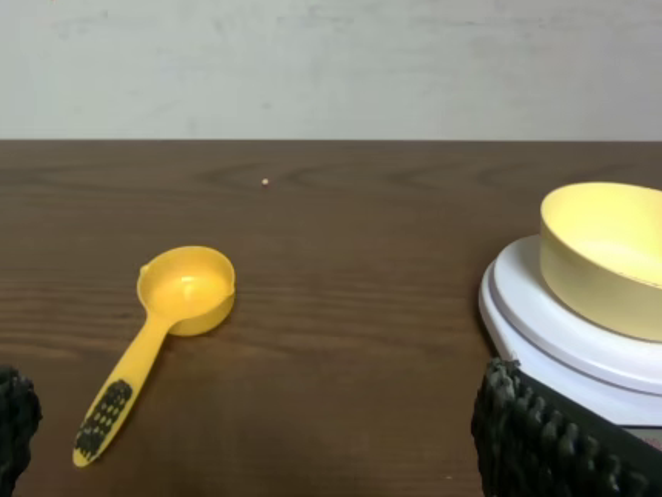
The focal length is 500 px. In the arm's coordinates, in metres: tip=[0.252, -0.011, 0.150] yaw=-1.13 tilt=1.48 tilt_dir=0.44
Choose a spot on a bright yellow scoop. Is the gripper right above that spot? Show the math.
Bright yellow scoop: at (167, 320)
Going straight down, the gripper lands: below the image
Offset right in the image ≈ -0.054 m
Offset up in the image ≈ 0.173 m
Image right, in the arm's axes = (cos(yaw), sin(yaw)) = (cos(-1.13), sin(-1.13)) = (0.427, -0.904)
Image up, in the arm's axes = (-sin(yaw), cos(yaw)) = (0.904, 0.427)
Move = offset right · image right + offset up · image up = -0.054 · (0.427, -0.904) + 0.173 · (0.904, 0.427) = (0.133, 0.123) m
New position = tip + move = (0.252, -0.011) + (0.133, 0.123) = (0.385, 0.112) m
Distance to move = √(0.133² + 0.123²) = 0.181 m
Lined up (within 0.02 m)? 0.181 ≥ 0.02, so no
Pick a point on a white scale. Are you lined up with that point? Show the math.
White scale: at (564, 345)
Going straight down, the gripper lands: below the image
Offset right in the image ≈ 0.174 m
Offset up in the image ≈ 0.138 m
Image right, in the arm's axes = (cos(yaw), sin(yaw)) = (cos(-1.13), sin(-1.13)) = (0.427, -0.904)
Image up, in the arm's axes = (-sin(yaw), cos(yaw)) = (0.904, 0.427)
Move = offset right · image right + offset up · image up = 0.174 · (0.427, -0.904) + 0.138 · (0.904, 0.427) = (0.199, -0.098) m
New position = tip + move = (0.252, -0.011) + (0.199, -0.098) = (0.451, -0.109) m
Distance to move = √(0.199² + (-0.098)²) = 0.222 m
Lined up (within 0.02 m)? 0.222 ≥ 0.02, so no
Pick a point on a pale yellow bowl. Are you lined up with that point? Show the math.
Pale yellow bowl: at (645, 257)
Going straight down, the gripper lands: below the image
Offset right in the image ≈ 0.260 m
Offset up in the image ≈ 0.205 m
Image right, in the arm's axes = (cos(yaw), sin(yaw)) = (cos(-1.13), sin(-1.13)) = (0.427, -0.904)
Image up, in the arm's axes = (-sin(yaw), cos(yaw)) = (0.904, 0.427)
Move = offset right · image right + offset up · image up = 0.260 · (0.427, -0.904) + 0.205 · (0.904, 0.427) = (0.296, -0.148) m
New position = tip + move = (0.252, -0.011) + (0.296, -0.148) = (0.548, -0.159) m
Distance to move = √(0.296² + (-0.148)²) = 0.331 m
Lined up (within 0.02 m)? 0.331 ≥ 0.02, so no
